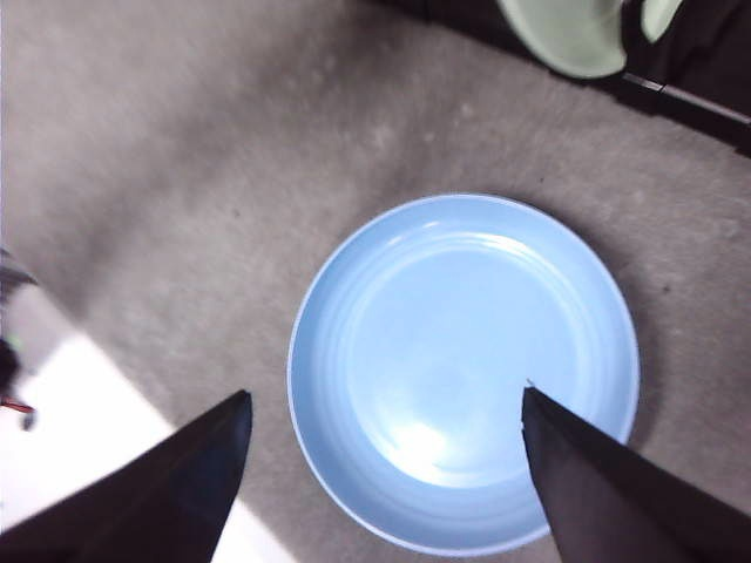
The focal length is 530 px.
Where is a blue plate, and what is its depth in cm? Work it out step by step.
Pixel: (464, 370)
Edge pixels: (341, 507), (576, 236)
Size in pixels = √((576 − 341)² + (507 − 236)²) = 359 px
Physical size ≈ 19.8 cm
Distance = focal length × physical size / size in pixels = 530 × 19.8 / 359 = 29.2 cm
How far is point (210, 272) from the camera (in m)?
0.41
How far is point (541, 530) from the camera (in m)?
0.26
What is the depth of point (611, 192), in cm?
31.1
